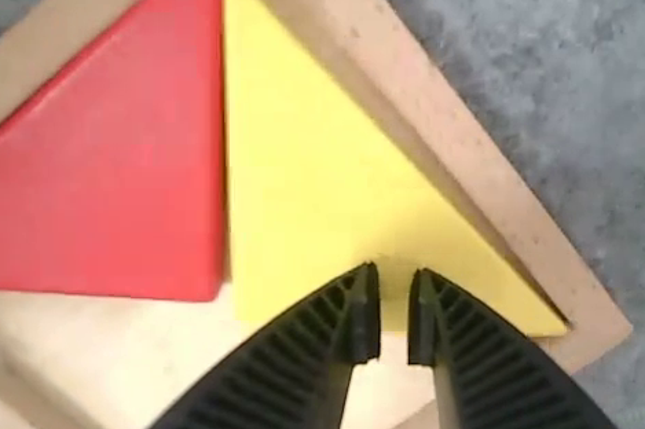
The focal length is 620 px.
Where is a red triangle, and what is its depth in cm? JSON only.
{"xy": [101, 175], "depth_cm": 11.8}
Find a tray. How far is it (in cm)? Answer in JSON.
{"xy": [436, 120], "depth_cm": 11.9}
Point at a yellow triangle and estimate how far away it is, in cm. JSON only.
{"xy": [321, 161], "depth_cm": 12.2}
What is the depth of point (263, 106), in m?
0.118
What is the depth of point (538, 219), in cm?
12.5
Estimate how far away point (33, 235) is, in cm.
12.0
